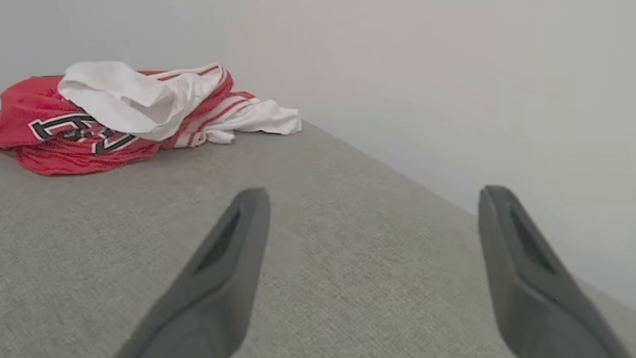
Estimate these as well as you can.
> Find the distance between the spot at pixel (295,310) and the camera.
roughly 0.349 m
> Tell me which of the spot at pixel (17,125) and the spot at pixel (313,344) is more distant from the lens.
the spot at pixel (17,125)
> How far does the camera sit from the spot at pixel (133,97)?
roughly 0.449 m
